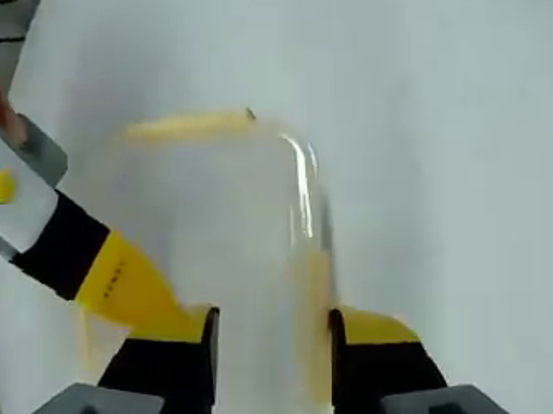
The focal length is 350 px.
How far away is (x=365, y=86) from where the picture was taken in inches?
8.35

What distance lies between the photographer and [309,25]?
0.741 feet

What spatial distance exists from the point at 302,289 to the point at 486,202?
123 mm

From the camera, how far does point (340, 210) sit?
20.4 centimetres

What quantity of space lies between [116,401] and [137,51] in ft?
0.878

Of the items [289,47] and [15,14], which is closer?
[289,47]

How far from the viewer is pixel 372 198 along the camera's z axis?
0.202m

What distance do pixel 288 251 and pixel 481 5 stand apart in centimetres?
23.4

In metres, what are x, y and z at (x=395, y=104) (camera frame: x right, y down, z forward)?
(0.076, -0.063, 0.207)

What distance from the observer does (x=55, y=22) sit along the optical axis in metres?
0.282

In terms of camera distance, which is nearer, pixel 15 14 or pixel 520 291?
pixel 520 291

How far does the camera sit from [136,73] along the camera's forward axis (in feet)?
0.810

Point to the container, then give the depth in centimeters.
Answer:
(261, 292), 20.6 centimeters

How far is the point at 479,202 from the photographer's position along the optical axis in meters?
0.189

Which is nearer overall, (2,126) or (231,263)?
(2,126)

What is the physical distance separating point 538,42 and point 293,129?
8.23 inches

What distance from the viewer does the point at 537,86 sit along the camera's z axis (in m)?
0.189

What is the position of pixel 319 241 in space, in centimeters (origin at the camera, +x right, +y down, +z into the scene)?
(2.5, 2.1, 20.4)
